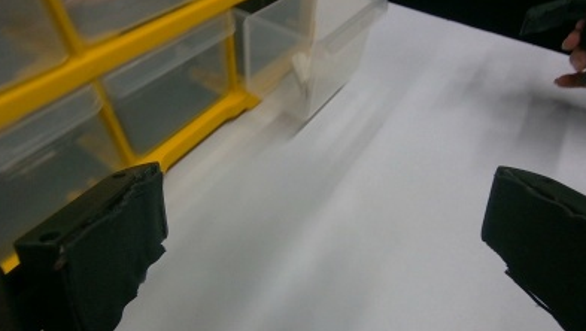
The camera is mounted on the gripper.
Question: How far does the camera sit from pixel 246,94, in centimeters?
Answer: I'd estimate 31.7 centimeters.

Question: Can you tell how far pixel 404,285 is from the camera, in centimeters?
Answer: The camera is 22.8 centimeters from pixel 404,285.

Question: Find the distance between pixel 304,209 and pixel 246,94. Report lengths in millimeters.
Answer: Best guess: 130 millimeters.

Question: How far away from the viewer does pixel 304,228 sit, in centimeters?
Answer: 25.1 centimeters or so.

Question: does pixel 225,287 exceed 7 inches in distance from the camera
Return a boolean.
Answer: True

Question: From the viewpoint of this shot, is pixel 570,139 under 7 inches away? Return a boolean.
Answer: False

